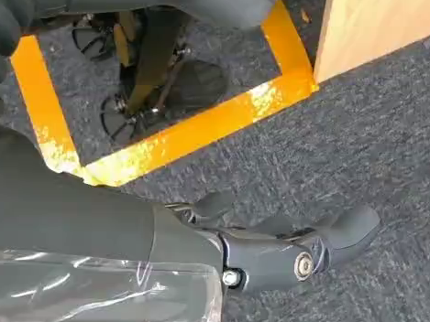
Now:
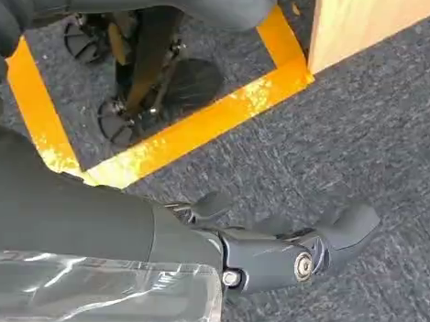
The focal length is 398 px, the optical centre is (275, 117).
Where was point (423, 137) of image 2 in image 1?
[425, 154]
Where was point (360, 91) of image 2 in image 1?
[365, 102]
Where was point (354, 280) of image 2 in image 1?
[345, 293]
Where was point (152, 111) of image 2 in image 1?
[154, 110]
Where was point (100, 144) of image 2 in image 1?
[101, 139]
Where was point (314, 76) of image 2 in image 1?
[319, 85]
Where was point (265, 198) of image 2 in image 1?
[262, 205]
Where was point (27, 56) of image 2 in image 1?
[34, 48]
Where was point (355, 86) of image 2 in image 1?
[360, 97]
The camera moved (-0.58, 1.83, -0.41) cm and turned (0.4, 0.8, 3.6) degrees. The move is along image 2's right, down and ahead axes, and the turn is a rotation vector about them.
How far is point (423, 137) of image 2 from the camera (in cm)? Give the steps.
Match in image 1: (425, 154)
Lens distortion: small
With the camera's turn undone = (425, 154) rotated by (-0.4, -0.8, -3.6) degrees = (421, 147)
Shift in y = 147 − 137 = 10 px
Pixels from centre = 147 − 117 = 30 px
Depth = (focal length × move down − pixels from centre × move ahead) / shift = (398 × 1.83 − 30 × (-0.41)) / 10 = (728.34 − (-12.3)) / 10 = 740.64 / 10 = 74.1 cm
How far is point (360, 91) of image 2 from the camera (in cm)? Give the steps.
Match in image 1: (365, 102)
Lens distortion: small
With the camera's turn undone = (365, 102) rotated by (-0.4, -0.8, -3.6) degrees = (358, 99)
Shift in y = 99 − 91 = 8 px, too small to triangulate
Depth by eye ≈ 76.0 cm
